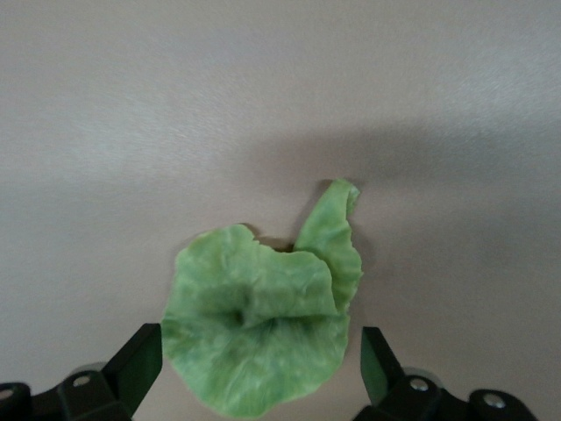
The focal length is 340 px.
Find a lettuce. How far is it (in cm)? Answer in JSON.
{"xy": [264, 325], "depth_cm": 19.3}
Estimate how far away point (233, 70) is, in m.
0.170
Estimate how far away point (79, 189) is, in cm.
18.4
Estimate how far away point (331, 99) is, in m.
0.171
